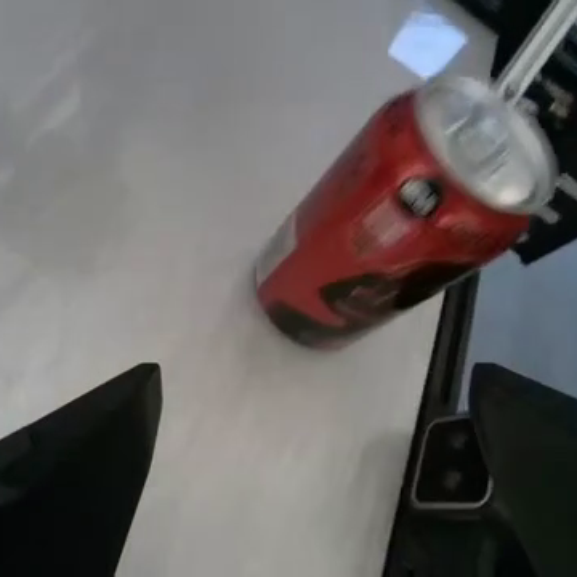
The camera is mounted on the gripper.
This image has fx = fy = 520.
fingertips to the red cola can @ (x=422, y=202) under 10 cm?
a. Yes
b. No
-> a
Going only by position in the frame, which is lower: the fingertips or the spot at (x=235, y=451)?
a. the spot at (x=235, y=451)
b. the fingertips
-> a
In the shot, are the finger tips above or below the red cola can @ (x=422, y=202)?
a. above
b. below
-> b
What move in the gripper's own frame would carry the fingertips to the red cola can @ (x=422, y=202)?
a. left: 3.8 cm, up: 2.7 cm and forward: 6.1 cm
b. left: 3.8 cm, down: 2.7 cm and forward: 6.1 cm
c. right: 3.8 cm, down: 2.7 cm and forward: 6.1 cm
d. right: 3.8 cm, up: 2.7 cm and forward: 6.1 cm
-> d
